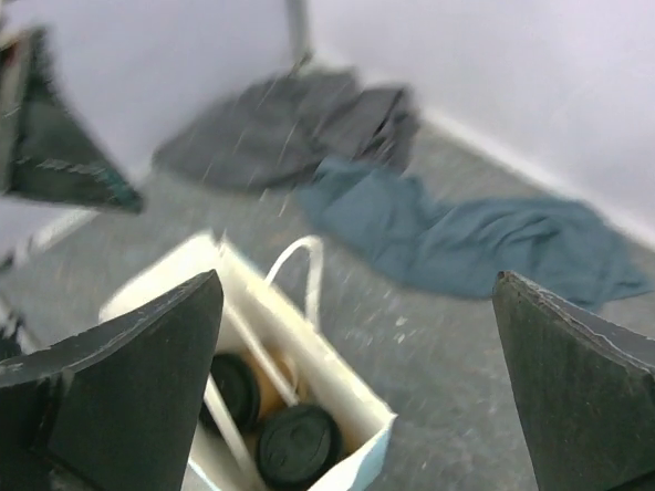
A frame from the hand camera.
### How far must the end effector move forward until its tips are level with the black sip lid at pixel (300,447)? (Unit: centimetres) Just the number.
4.4

### Say whether the arm needs to shift left or right to align with the black sip lid at pixel (300,447).
left

